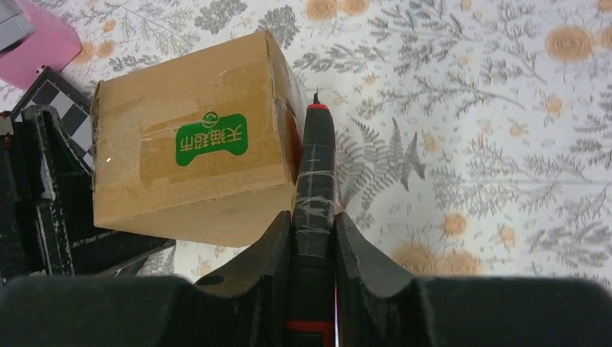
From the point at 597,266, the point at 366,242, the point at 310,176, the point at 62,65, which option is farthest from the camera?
the point at 62,65

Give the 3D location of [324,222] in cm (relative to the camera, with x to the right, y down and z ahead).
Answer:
(0.7, 1.9, 12.8)

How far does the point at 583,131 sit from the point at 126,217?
371 millimetres

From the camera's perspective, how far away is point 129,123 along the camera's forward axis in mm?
191

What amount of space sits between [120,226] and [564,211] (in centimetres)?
34.2

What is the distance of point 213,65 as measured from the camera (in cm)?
18.8

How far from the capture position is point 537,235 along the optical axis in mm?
279

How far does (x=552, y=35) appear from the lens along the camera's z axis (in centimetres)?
31.8

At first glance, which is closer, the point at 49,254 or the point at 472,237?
the point at 49,254

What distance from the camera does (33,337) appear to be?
1.22 inches

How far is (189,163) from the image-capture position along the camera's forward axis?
175 mm

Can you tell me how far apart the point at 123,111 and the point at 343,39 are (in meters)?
0.266

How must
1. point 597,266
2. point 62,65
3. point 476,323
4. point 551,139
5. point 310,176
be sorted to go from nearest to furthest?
point 476,323 → point 310,176 → point 597,266 → point 551,139 → point 62,65

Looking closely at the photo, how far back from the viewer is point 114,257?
0.211 metres

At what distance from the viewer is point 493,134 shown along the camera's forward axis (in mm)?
310

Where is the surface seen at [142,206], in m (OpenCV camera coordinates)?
(-0.087, 0.018, 0.176)

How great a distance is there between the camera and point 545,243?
27.6 cm

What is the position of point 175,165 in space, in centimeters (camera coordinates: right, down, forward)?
(-7.0, -0.4, 17.7)

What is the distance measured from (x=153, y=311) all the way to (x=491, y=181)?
32.7 centimetres

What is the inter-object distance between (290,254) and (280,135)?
7.0cm

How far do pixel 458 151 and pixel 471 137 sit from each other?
0.062 ft

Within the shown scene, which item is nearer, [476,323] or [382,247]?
[476,323]

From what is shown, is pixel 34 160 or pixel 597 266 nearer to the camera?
pixel 34 160
